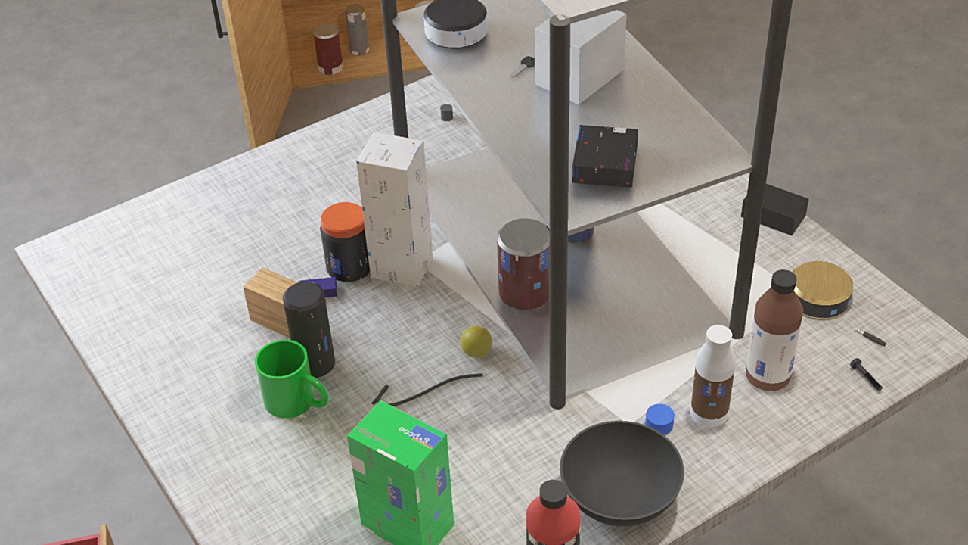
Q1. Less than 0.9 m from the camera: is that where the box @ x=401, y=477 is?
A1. nope

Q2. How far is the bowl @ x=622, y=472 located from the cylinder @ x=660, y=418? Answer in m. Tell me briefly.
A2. Roughly 0.09 m.

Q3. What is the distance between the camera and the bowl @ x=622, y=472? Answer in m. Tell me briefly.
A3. 1.65 m or so.

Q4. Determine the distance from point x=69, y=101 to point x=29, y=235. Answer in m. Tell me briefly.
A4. 0.52 m

